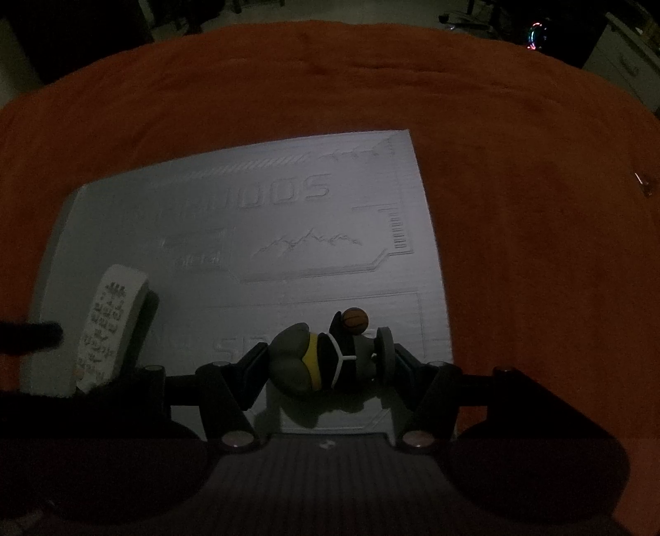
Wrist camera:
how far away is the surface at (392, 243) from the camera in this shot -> Maybe 22.5 centimeters.
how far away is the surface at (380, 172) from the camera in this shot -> Maybe 24.8 centimeters.
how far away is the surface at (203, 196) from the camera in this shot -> Maybe 25.3 centimeters.
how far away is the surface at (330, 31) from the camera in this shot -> Maybe 36.4 centimeters.
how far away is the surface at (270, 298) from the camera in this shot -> Maybe 21.6 centimeters.
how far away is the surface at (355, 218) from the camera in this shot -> Maybe 23.4 centimeters.
